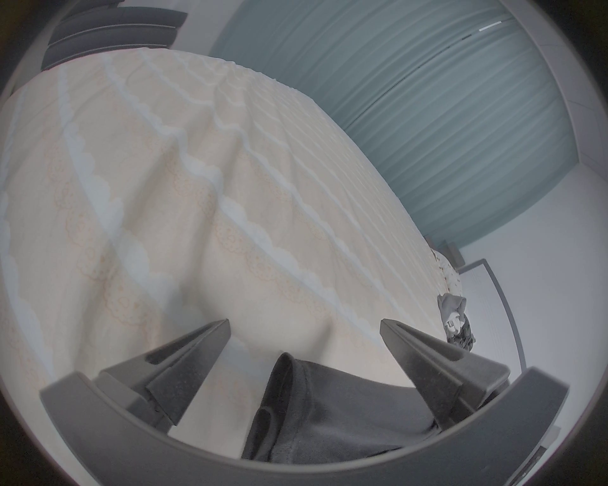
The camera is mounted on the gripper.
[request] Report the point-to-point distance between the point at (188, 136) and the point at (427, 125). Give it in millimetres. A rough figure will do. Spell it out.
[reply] one thousand six hundred thirty-eight millimetres
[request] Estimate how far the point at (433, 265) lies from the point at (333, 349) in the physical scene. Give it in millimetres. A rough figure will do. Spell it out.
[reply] one thousand thirty-seven millimetres
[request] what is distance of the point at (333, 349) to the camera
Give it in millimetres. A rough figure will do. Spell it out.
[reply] one hundred twenty-three millimetres
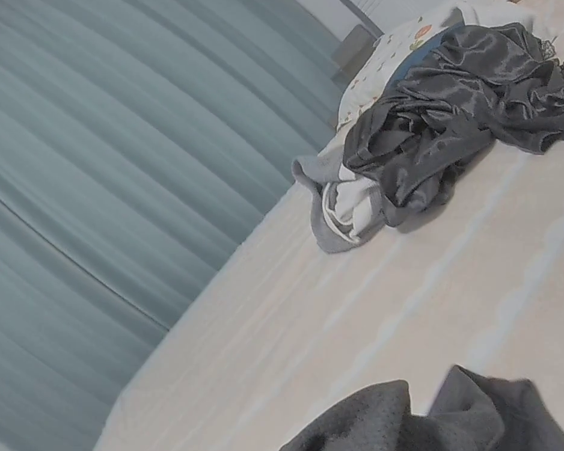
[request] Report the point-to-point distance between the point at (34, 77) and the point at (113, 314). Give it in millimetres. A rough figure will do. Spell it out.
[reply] one thousand three hundred twenty-five millimetres
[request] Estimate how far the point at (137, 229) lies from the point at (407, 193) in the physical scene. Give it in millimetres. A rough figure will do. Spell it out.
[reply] one thousand four hundred seventy-one millimetres
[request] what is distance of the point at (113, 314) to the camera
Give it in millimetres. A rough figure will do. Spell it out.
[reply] one thousand five hundred eight millimetres
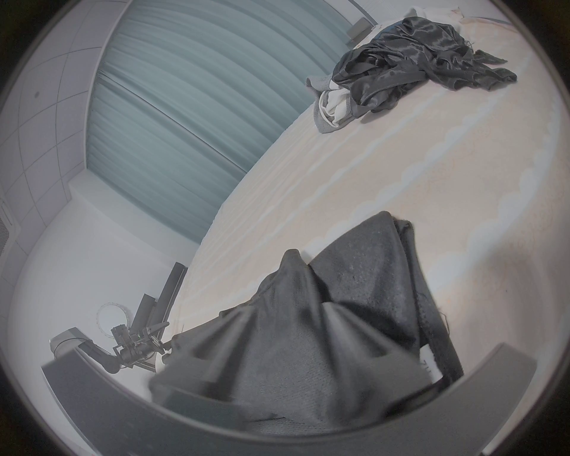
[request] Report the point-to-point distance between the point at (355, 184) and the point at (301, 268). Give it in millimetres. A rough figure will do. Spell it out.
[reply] one hundred six millimetres
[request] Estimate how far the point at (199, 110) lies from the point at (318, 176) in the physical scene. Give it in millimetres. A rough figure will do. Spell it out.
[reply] one thousand six hundred forty-five millimetres
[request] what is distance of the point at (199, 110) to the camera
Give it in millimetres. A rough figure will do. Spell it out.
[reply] one thousand one hundred thirty-six millimetres
